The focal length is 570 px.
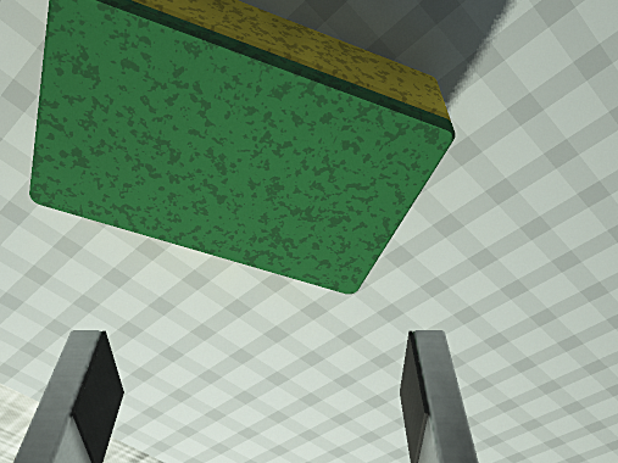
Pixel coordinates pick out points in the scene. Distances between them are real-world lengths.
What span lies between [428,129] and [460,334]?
131 millimetres

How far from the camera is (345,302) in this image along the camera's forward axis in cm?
24.4

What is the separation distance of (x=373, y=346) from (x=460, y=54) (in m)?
0.140

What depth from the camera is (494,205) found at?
209 millimetres

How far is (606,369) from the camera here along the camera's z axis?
0.882 ft

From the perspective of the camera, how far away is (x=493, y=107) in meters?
0.184

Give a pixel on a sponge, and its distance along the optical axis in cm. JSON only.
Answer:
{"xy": [227, 126], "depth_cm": 15.2}

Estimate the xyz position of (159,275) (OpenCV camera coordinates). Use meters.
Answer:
(-0.062, 0.018, 0.236)

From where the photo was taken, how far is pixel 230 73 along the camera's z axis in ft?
0.466

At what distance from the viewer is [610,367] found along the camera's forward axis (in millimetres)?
268

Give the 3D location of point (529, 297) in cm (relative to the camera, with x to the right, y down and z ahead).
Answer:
(9.2, 2.8, 23.9)

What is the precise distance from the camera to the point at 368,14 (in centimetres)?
16.5

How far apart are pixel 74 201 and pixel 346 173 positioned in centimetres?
8.1

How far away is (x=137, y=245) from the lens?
0.738 ft
